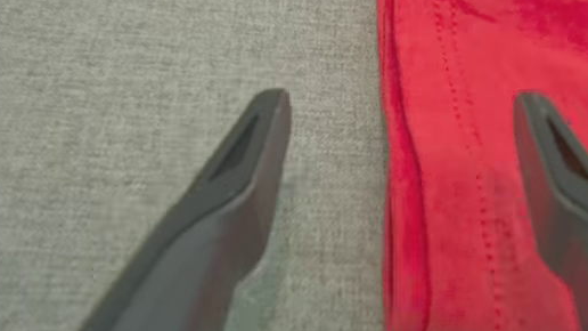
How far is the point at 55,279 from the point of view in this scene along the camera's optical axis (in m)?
0.118

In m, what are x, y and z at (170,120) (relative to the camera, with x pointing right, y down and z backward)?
(-0.028, -0.011, -0.137)

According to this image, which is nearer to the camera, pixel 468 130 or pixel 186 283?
pixel 186 283

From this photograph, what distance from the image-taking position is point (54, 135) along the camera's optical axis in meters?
0.135

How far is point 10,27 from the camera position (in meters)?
0.151

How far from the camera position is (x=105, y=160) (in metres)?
0.131

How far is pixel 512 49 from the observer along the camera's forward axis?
0.143 metres

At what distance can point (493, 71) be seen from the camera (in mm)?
139

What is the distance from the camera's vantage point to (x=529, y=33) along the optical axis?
14.6 cm

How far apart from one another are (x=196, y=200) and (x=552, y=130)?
0.191 ft

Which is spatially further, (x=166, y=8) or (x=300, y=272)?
(x=166, y=8)

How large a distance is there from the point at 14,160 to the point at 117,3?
0.052 meters

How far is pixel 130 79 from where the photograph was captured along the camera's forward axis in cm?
14.3

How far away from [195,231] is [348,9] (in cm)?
10.1

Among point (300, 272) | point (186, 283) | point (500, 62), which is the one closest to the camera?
point (186, 283)

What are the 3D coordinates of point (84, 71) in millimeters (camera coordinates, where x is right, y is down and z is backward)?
(-51, -24, -144)

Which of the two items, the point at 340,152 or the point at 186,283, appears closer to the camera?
the point at 186,283

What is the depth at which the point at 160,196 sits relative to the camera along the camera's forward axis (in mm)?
127

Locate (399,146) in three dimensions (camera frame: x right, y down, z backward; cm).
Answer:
(2.5, -0.4, -12.8)

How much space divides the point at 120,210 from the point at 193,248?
0.054m

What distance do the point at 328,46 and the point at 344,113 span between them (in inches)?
0.90

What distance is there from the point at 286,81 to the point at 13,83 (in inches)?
2.55

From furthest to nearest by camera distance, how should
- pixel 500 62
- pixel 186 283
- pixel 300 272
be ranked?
pixel 500 62 → pixel 300 272 → pixel 186 283
